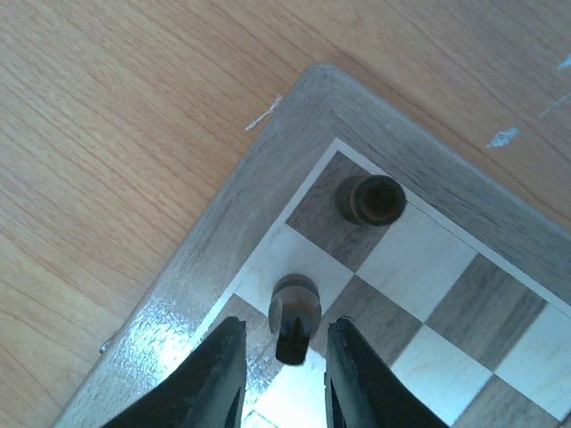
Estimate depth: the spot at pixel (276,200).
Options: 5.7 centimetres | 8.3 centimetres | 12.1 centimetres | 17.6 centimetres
12.1 centimetres
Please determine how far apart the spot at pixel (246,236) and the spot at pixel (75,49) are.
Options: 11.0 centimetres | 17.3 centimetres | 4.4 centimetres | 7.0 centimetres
11.0 centimetres
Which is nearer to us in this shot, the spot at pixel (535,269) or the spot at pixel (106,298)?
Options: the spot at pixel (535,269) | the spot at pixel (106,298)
the spot at pixel (535,269)
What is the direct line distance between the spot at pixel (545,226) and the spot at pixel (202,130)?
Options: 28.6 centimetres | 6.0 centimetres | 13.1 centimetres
13.1 centimetres
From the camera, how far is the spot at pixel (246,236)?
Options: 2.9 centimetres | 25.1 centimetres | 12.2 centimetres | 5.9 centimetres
12.2 centimetres
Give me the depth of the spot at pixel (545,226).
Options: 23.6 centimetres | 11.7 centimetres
11.7 centimetres
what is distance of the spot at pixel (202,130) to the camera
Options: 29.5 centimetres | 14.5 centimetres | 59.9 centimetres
14.5 centimetres
